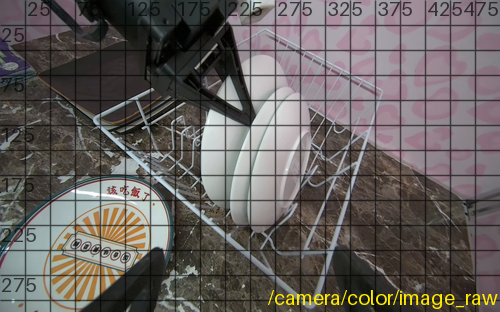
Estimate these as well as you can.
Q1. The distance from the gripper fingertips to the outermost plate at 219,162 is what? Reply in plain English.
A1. Distance is 4.0 in.

